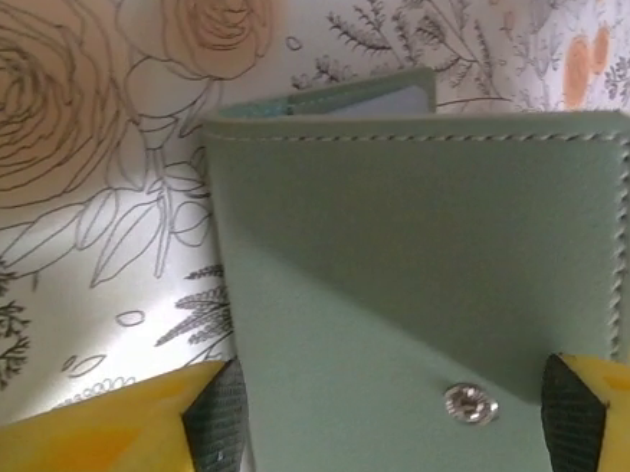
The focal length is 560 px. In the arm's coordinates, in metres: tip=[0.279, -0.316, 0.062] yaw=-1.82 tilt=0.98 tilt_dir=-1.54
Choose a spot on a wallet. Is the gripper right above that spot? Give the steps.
Wallet: at (413, 251)
Spot straight below the gripper: (257, 328)
Offset right in the picture ≈ 0.011 m
Offset up in the picture ≈ 0.019 m
Picture right, in the arm's axes = (cos(yaw), sin(yaw)) = (cos(-1.82), sin(-1.82)) = (-0.247, -0.969)
Picture up, in the arm's axes = (-sin(yaw), cos(yaw)) = (0.969, -0.247)
Move = offset right × picture right + offset up × picture up = 0.011 × (-0.247, -0.969) + 0.019 × (0.969, -0.247) = (0.016, -0.015) m
New position = tip + move = (0.279, -0.316) + (0.016, -0.015) = (0.295, -0.331) m
Distance to move = √(0.016² + (-0.015)²) = 0.022 m
Lined up (within 0.02 m)? 0.022 ≥ 0.02, so no
